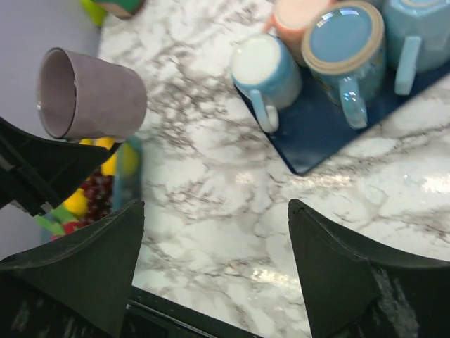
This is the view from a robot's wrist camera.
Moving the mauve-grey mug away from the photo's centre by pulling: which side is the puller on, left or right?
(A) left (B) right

A

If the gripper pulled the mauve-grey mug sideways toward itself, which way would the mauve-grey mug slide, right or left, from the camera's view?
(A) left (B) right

B

